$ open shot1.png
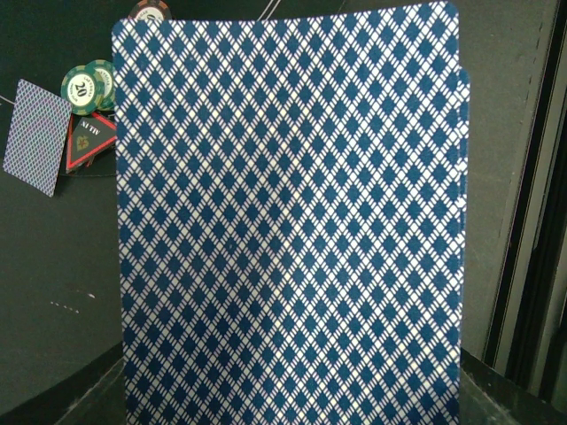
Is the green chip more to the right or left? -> left
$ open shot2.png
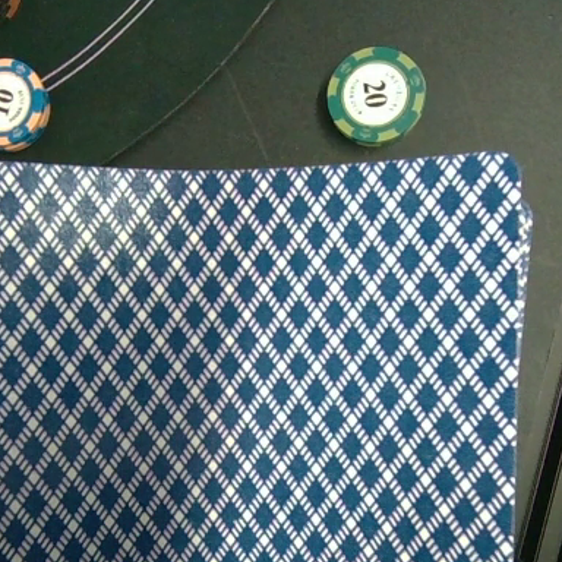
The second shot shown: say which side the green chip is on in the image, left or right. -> right
